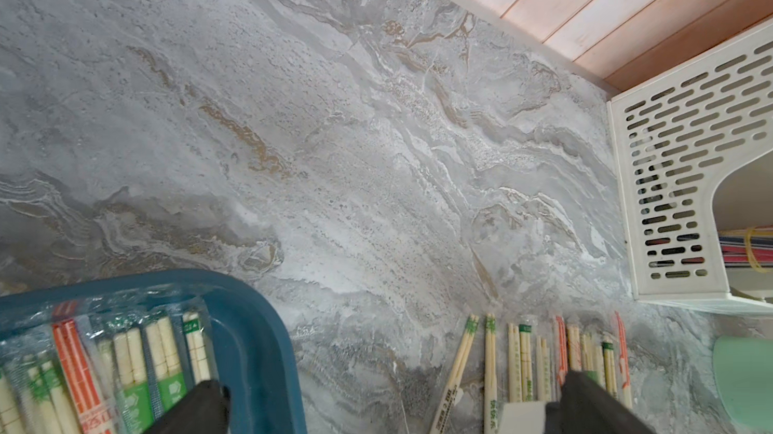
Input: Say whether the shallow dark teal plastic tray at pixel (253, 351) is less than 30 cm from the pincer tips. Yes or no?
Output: Yes.
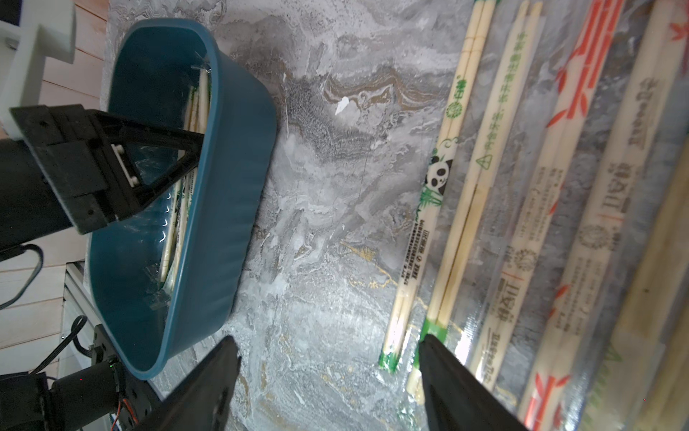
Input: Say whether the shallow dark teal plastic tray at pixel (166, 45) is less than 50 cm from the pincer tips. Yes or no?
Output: Yes.
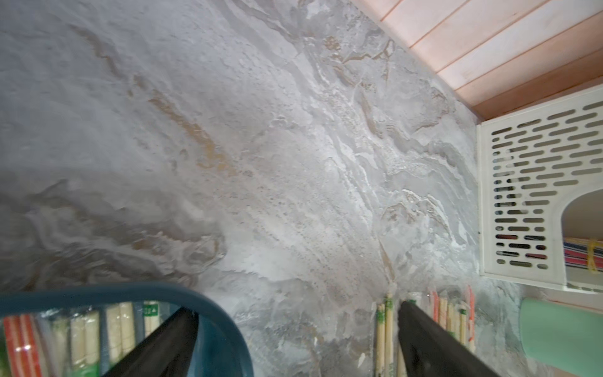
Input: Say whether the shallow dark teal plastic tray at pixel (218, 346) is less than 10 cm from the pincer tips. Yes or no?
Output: Yes.
